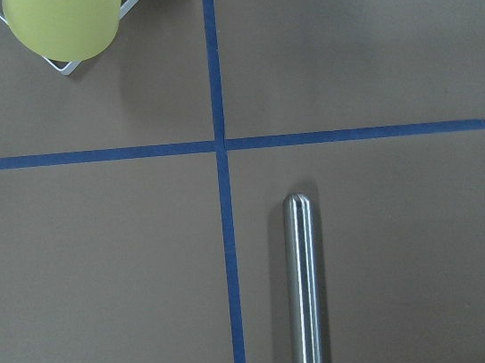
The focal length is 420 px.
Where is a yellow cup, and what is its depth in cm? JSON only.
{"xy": [61, 3], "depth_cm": 22.4}
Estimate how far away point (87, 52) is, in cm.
27.6
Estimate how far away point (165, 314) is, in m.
0.36
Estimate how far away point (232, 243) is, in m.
0.36
